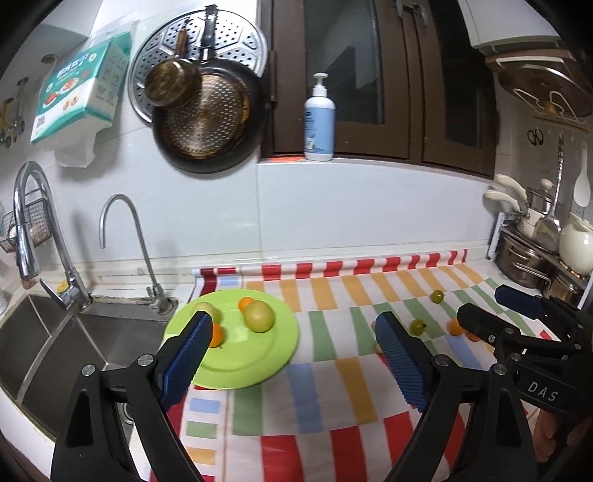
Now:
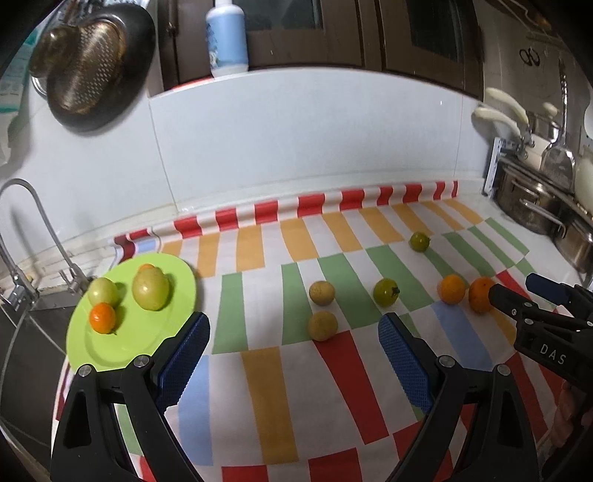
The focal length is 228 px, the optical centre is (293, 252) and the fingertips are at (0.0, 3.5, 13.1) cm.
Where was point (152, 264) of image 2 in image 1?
[252, 297]
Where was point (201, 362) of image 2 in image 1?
[304, 367]
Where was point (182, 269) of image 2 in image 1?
[278, 304]
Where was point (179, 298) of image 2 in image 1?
[282, 326]
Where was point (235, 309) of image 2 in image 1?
[323, 335]
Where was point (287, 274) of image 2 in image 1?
[354, 314]
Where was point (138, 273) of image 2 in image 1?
[244, 303]
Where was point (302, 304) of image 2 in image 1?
[367, 333]
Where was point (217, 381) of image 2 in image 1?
[320, 377]
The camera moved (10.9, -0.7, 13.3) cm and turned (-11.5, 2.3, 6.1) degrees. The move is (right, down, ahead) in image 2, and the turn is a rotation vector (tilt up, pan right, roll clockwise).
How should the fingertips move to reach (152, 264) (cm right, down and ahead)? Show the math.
Same point in image 1: (252, 297)
Lens distortion: too large to triangulate
Depth by eye: about 29.1 cm
Right of the camera: about -20.9 cm
Down from the camera: about 1.8 cm
From the fingertips = (right, down, depth) - fingertips = (-20.9, 1.8, 29.1) - (0.0, 3.5, 13.1) = (-20.9, -1.7, 16.0) cm
Between the fingers? no
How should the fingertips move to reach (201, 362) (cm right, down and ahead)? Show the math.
Same point in image 1: (304, 367)
Lens distortion: too large to triangulate
Depth by eye: about 19.0 cm
Right of the camera: about -9.0 cm
Down from the camera: about 10.8 cm
From the fingertips = (right, down, depth) - fingertips = (-9.0, 10.8, 19.0) - (0.0, 3.5, 13.1) = (-9.0, 7.3, 5.9) cm
Between the fingers? no
